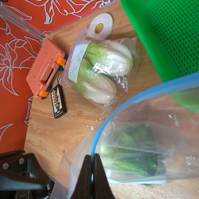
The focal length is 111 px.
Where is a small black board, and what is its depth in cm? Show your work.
Position in the image: (58, 101)
Edge pixels: (56, 86), (61, 116)
Span in the image = √((61 - 56)² + (116 - 86)²) = 30 px
Real span ≈ 14.5 cm
Depth = focal length × real span / span in the image = 111 × 14.5 / 30 = 53.6 cm
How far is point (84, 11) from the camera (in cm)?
55.1
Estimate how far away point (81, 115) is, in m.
0.457
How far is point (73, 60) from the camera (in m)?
0.378
